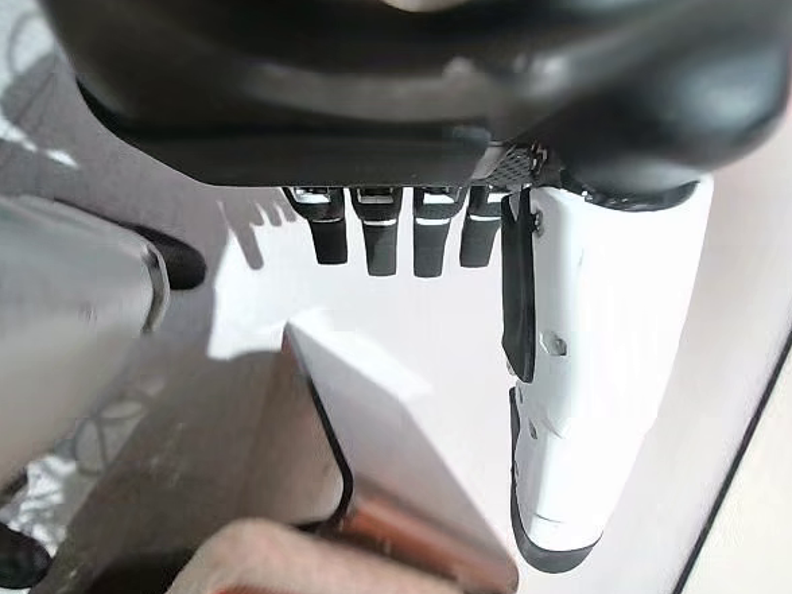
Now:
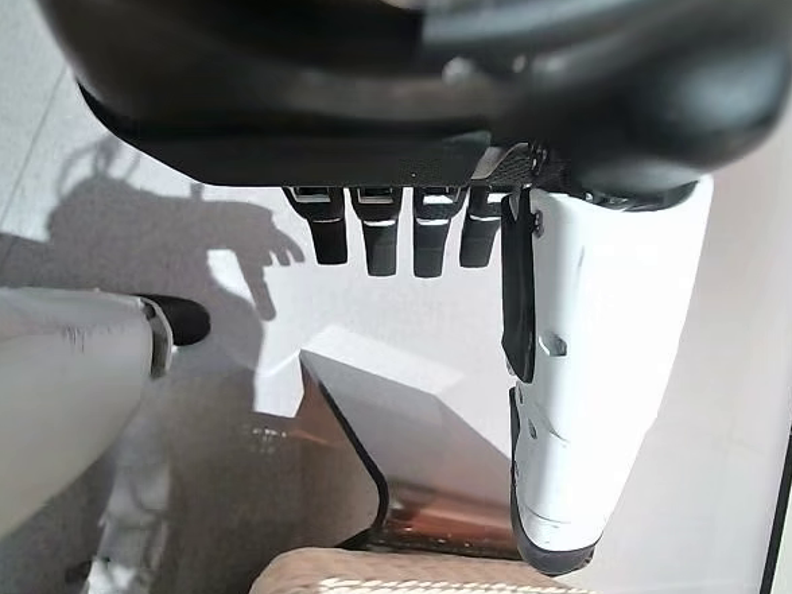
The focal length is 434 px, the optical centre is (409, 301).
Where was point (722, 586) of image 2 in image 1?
out of view
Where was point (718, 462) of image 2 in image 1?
[640, 526]
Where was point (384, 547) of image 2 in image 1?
[336, 537]
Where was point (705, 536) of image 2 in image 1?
[609, 592]
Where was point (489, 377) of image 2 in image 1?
[456, 394]
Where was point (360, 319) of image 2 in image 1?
[351, 308]
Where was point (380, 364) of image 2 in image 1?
[358, 355]
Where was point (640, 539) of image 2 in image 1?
[551, 580]
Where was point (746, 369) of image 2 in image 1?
[688, 447]
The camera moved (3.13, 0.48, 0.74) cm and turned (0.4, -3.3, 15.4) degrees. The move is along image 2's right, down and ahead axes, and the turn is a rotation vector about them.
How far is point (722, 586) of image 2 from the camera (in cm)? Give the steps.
Match in image 1: out of view, so can't triangulate
Estimated depth ≈ 120.3 cm
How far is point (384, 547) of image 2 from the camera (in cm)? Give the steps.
Match in image 1: (336, 537)
Lens distortion: small
With the camera's turn undone = (336, 537) rotated by (-0.4, 3.3, -15.4) degrees = (426, 548)
Disparity in x = 426 - 384 = 42 px
Pixels from centre = 426 - 409 = 17 px
Depth = (focal length · move right - pixels from centre · move ahead) / disparity = (434 · 3.13 - 17 · 0.74) / 42 = (1358.42 - 12.58) / 42 = 1345.84 / 42 = 32.0 cm
